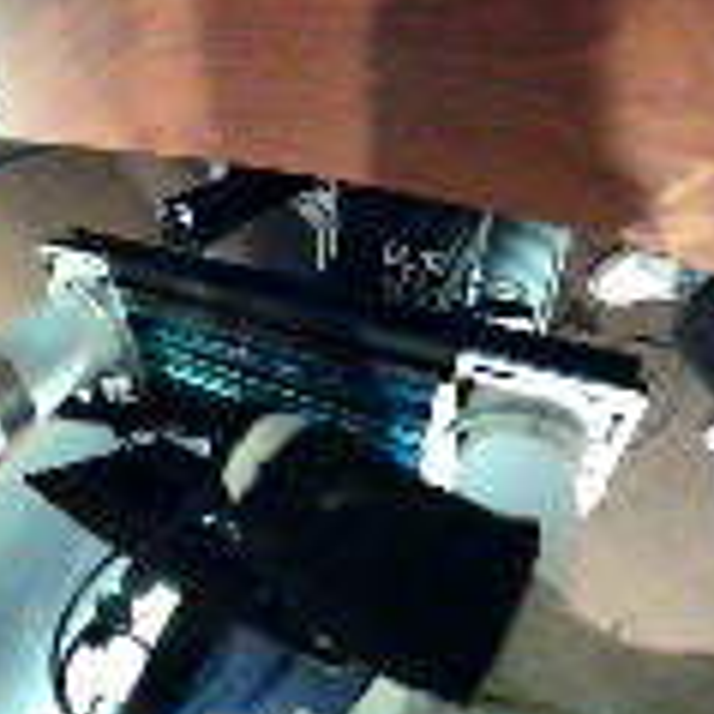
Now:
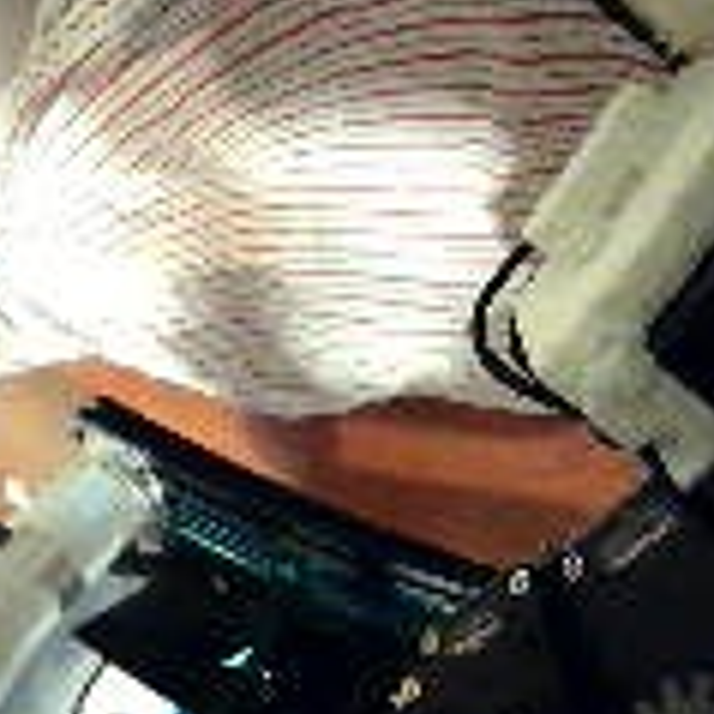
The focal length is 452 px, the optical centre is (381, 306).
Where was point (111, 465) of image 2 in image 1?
[75, 285]
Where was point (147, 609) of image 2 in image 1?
[118, 468]
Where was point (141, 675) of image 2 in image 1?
[91, 522]
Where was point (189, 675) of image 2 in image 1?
[148, 526]
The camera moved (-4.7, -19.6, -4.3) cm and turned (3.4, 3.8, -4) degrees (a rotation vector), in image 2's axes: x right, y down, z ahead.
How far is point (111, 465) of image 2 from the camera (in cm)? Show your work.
Same point in image 1: (75, 285)
Lens distortion: too large to triangulate
Depth by eye: about 44.6 cm
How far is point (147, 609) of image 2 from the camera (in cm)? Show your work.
Same point in image 1: (118, 468)
Lens distortion: too large to triangulate
Depth by eye: about 46.9 cm
